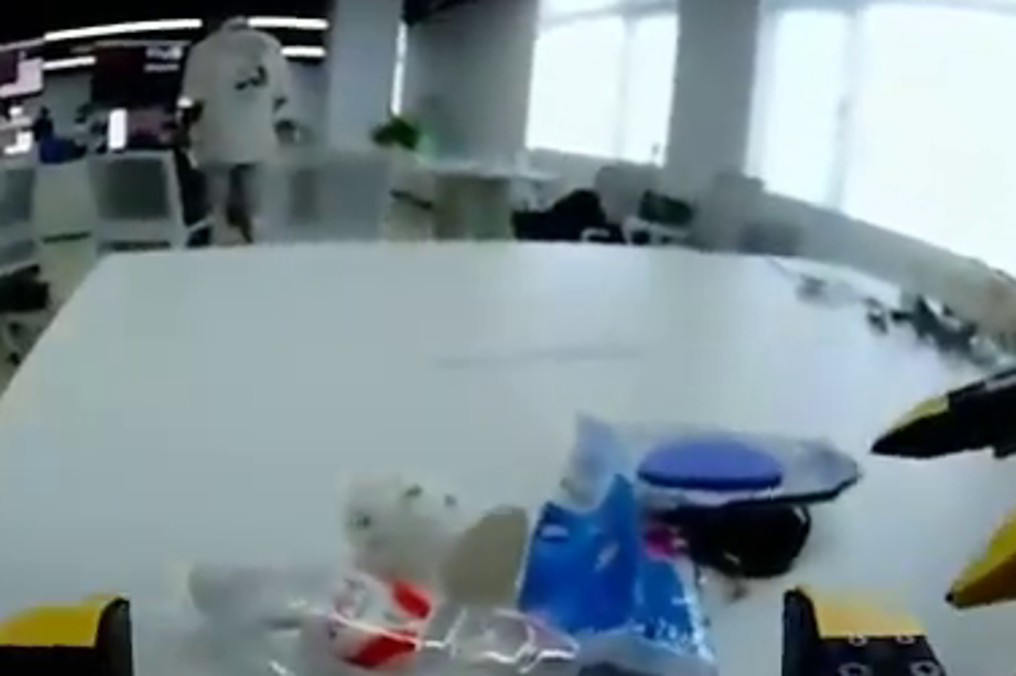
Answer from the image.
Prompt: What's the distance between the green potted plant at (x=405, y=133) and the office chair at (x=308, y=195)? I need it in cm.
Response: 150.6

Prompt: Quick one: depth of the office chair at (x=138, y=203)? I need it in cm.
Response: 204.2

